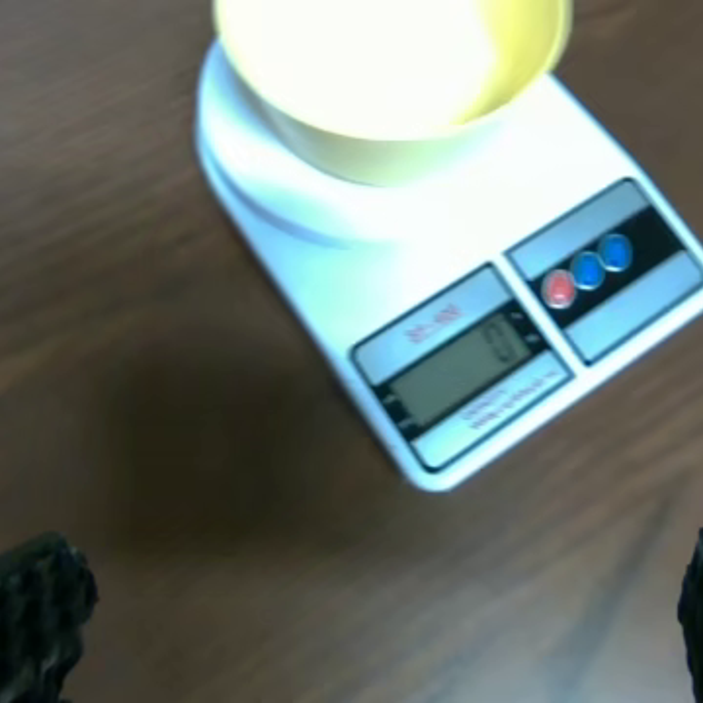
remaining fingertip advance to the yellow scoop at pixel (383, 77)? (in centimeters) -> about 19.9cm
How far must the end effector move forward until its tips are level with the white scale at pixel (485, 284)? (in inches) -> about 6.3in
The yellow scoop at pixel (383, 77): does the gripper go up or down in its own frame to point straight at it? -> up
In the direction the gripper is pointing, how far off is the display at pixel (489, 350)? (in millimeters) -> about 144mm
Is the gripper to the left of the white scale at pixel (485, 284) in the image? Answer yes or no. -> yes
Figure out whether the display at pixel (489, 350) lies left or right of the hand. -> right
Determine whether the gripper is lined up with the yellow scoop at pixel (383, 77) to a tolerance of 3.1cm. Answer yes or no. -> no
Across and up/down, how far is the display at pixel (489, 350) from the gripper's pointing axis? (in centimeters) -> 3.7cm right, 3.3cm down
